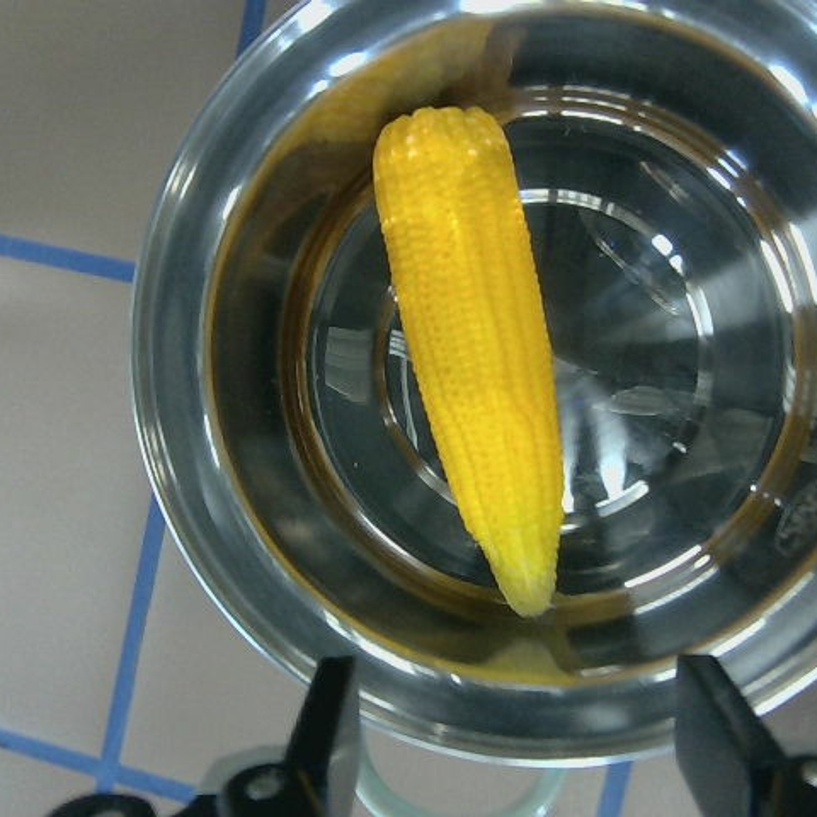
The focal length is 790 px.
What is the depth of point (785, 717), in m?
0.33
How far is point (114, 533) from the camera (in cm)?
37.3
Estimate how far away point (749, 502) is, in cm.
28.0
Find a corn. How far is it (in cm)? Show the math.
Position in the image: (465, 279)
Opposite edges: (430, 109), (531, 615)
Apparent size = √((531 − 430)² + (615 − 109)²) = 516 px
Real size ≈ 17.1 cm
Distance from the camera = focal length × real size / apparent size = 790 × 17.1 / 516 = 26.2 cm
